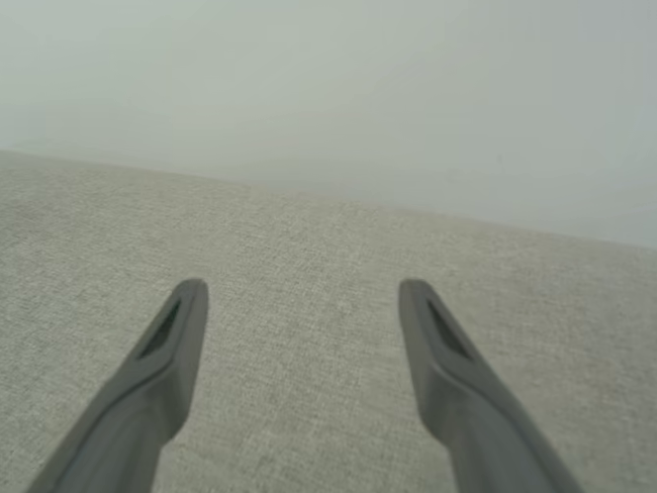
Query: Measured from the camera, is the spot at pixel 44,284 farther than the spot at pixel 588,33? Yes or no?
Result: no
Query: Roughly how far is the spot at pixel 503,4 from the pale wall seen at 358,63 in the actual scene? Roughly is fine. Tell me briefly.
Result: Best guess: 13 centimeters.
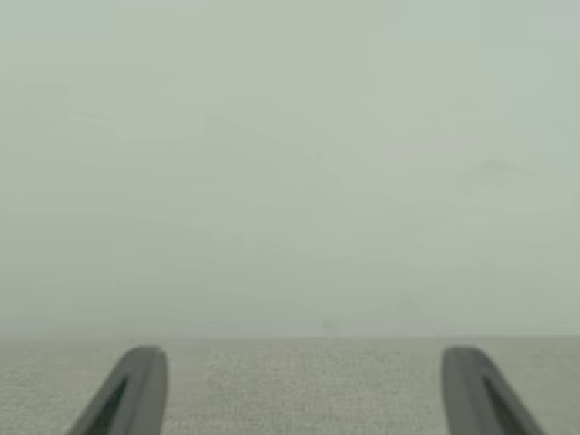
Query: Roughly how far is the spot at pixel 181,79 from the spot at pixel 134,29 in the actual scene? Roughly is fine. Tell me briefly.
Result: Best guess: 5 centimeters.
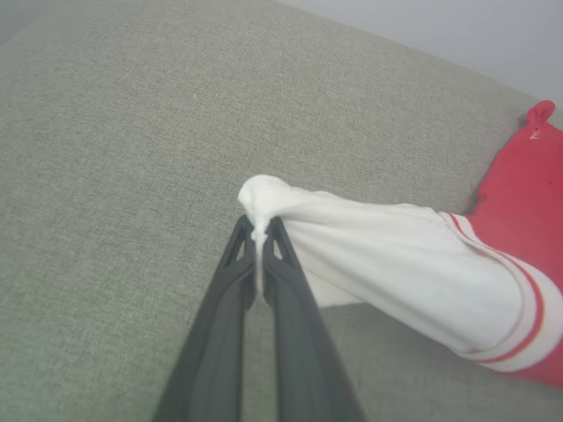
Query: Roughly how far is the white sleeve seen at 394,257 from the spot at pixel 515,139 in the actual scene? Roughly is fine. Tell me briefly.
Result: Best guess: 27 centimeters.
